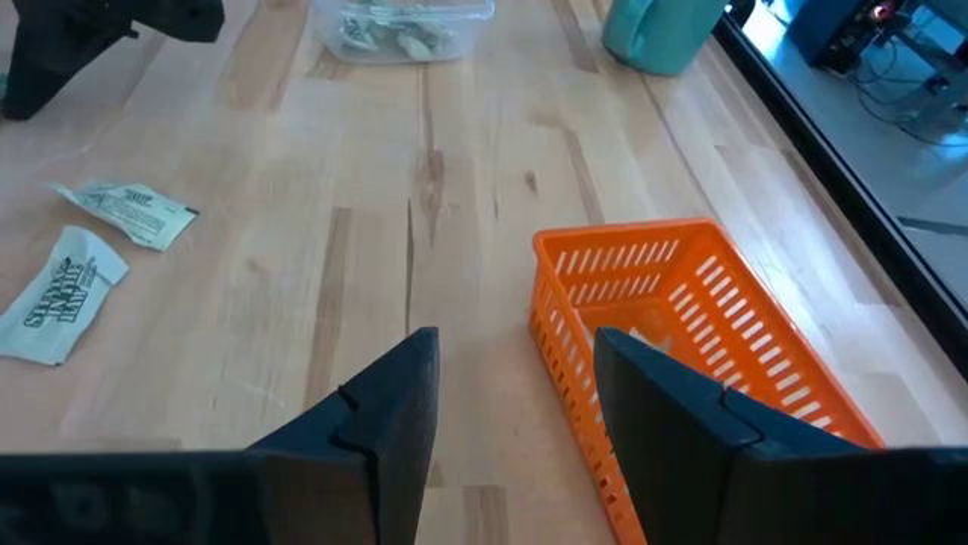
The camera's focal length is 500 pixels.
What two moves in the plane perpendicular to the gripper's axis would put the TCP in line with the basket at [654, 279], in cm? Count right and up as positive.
[8.8, -4.8]
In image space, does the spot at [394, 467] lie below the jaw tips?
yes
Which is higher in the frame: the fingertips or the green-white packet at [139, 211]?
the green-white packet at [139, 211]
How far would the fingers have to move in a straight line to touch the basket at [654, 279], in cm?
19.4
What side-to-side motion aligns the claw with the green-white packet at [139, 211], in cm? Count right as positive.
-18.2
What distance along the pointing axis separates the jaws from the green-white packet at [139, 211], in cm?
14.4
